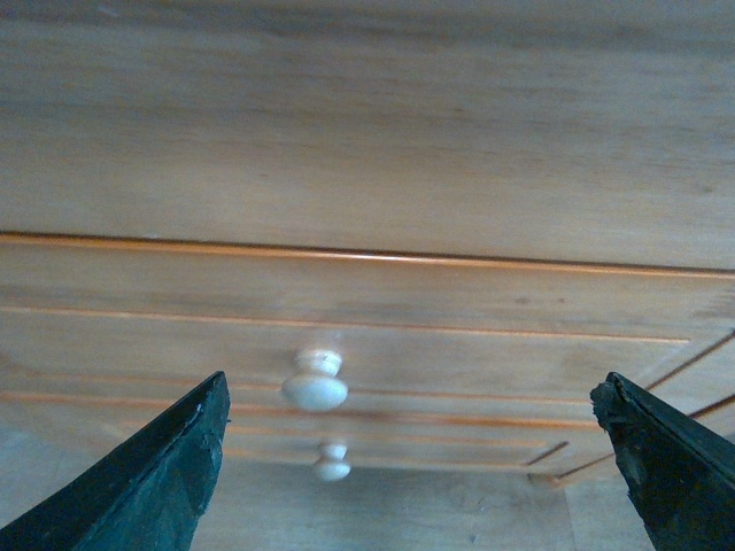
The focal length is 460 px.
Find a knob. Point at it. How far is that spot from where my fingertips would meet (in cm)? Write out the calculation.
Where the fingertips would meet: at (403, 383), depth: about 10.0 cm
Knob: at (312, 389), depth: about 17.0 cm
Ahead = object depth - fingertip depth = 17.0 - 10.0 = 7.0 cm
Right of the fingertips: about -2.8 cm
Down from the fingertips: about 1.8 cm
Straight-line distance = sqrt(ahead^2 + right^2 + down^2) = sqrt(7.0^2 + (-2.8)^2 + 1.8^2) = 7.8 cm
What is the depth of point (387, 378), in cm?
19.7
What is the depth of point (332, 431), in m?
0.277
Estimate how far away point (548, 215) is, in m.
0.101
